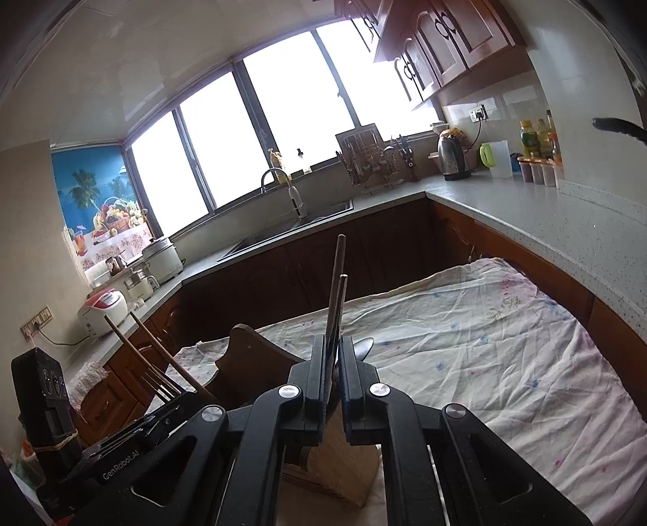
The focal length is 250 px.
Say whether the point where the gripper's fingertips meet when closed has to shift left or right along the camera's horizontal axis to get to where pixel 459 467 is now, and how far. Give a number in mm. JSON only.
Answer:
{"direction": "right", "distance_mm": 31}

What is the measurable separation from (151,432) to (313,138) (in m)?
1.95

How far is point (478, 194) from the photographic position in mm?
691

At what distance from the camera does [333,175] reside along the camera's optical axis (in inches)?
63.08

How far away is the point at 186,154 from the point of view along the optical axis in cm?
167.0

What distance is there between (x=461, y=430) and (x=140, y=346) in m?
1.28

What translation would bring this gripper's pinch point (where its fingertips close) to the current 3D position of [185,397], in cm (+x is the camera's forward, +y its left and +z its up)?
(3.6, 12.1, -6.4)

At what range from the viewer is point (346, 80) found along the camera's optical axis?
4.921 feet

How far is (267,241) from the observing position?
3.973 feet

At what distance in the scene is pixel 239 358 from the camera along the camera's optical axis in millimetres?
192

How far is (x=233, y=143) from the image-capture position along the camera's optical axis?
5.517 feet

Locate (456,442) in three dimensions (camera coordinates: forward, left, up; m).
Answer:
(0.048, -0.033, -0.043)

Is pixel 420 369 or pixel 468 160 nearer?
pixel 420 369

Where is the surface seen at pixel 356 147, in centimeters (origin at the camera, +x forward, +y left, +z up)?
(140.7, -17.8, 80.7)

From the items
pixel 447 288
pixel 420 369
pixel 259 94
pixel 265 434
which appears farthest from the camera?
pixel 259 94

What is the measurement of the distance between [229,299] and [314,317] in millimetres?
991

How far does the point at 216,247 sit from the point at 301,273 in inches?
39.77

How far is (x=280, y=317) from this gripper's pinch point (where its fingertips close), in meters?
1.28

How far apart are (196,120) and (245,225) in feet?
3.51

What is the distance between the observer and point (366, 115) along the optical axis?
1622mm

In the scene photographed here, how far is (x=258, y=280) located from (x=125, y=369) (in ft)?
2.72

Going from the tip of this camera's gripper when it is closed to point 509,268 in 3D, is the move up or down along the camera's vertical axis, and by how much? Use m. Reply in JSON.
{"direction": "up", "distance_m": 0.052}

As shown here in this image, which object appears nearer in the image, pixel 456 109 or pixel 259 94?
pixel 456 109

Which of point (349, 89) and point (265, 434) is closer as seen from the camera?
point (265, 434)

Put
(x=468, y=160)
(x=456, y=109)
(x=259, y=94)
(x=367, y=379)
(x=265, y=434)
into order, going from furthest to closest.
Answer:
(x=259, y=94), (x=456, y=109), (x=468, y=160), (x=367, y=379), (x=265, y=434)

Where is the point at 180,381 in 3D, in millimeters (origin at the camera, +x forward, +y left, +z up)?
(439, 322, -229)

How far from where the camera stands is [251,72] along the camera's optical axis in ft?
4.69
